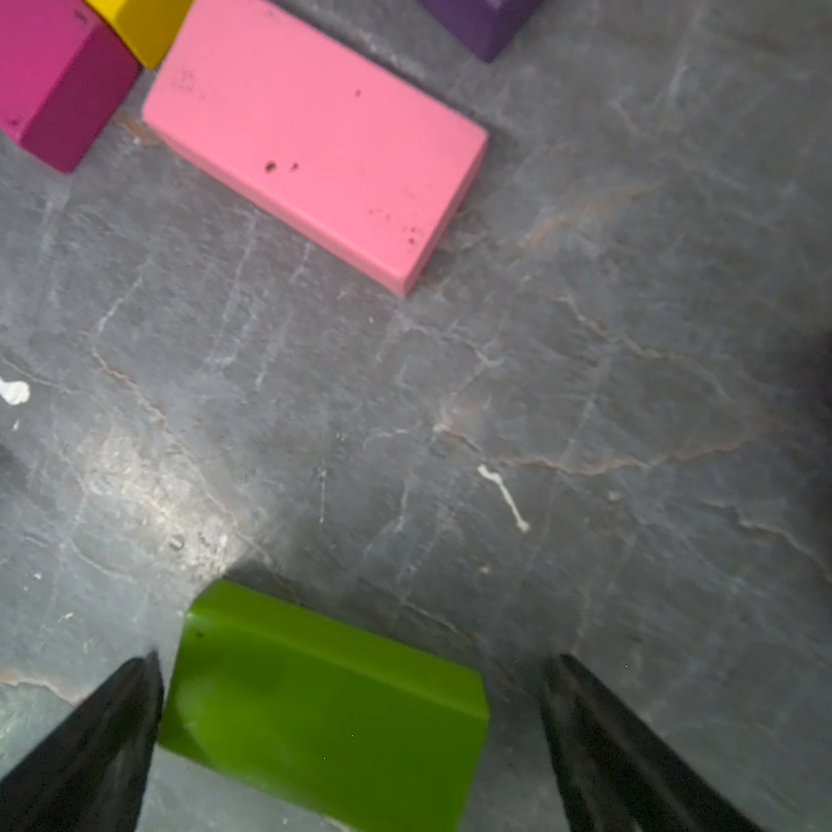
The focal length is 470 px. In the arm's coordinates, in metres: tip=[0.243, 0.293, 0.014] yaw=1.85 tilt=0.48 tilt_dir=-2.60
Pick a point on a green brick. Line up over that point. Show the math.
Green brick: at (326, 713)
Going straight down, the gripper lands at: (353, 680)
Gap right in the image ≈ -0.005 m
Gap up in the image ≈ -0.002 m
Image right, in the arm's axes = (cos(yaw), sin(yaw)) = (cos(1.85), sin(1.85)) = (-0.276, 0.961)
Image up, in the arm's axes = (-sin(yaw), cos(yaw)) = (-0.961, -0.276)
Move = gap right × image right + gap up × image up = -0.005 × (-0.276, 0.961) + (-0.002) × (-0.961, -0.276) = (0.003, -0.004) m
Target = tip + move = (0.243, 0.293) + (0.003, -0.004) = (0.246, 0.289) m
Length of the move = √(0.003² + (-0.004)²) = 0.005 m
Lined up before the move (within 0.02 m)? 0.005 < 0.02, so yes
